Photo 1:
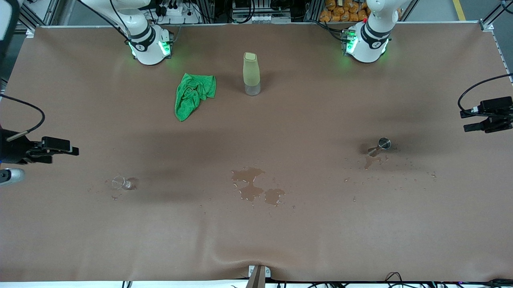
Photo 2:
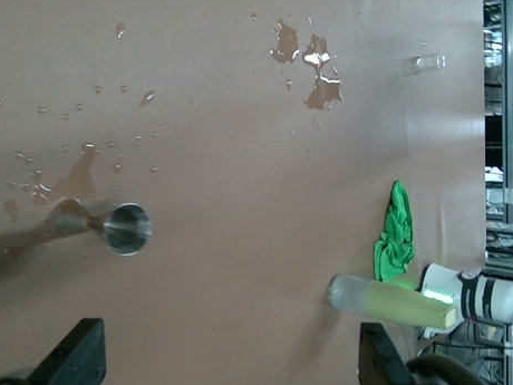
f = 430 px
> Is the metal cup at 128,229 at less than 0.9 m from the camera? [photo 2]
Yes
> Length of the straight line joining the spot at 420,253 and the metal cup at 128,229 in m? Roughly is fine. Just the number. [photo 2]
1.05
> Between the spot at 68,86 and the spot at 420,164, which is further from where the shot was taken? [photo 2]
spot at 420,164
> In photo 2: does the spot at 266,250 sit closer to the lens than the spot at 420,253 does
Yes
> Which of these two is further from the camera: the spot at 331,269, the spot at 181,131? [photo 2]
spot at 331,269
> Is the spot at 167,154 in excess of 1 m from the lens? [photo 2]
No
